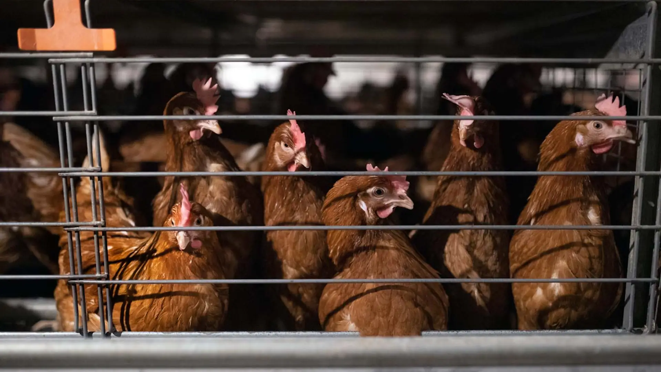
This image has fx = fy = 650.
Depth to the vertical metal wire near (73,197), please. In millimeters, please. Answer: The estimated depth of the vertical metal wire near (73,197) from the camera is 1024 millimeters.
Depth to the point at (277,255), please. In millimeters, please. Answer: The estimated depth of the point at (277,255) from the camera is 1280 millimeters.
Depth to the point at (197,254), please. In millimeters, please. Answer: The estimated depth of the point at (197,254) from the camera is 1200 millimeters.
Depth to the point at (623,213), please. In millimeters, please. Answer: The estimated depth of the point at (623,213) from the camera is 1370 millimeters.
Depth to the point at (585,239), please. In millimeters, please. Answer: The estimated depth of the point at (585,239) from the camera is 1169 millimeters.
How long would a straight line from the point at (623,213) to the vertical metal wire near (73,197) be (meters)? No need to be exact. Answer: The point at (623,213) and the vertical metal wire near (73,197) are 1.08 meters apart.
